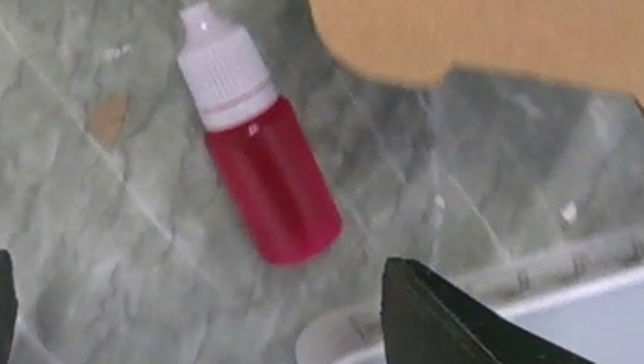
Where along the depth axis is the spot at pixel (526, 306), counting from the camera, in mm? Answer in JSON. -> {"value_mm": 193}
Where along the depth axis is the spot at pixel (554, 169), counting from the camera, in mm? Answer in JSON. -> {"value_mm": 210}
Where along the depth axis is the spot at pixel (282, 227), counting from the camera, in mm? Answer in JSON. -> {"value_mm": 178}
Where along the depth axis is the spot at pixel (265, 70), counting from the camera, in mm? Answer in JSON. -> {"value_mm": 169}
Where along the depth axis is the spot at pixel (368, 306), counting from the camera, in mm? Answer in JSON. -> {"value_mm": 206}
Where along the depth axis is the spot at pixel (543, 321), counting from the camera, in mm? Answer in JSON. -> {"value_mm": 195}
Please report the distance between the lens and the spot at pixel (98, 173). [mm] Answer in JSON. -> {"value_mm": 179}
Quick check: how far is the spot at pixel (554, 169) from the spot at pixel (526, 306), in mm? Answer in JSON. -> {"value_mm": 37}
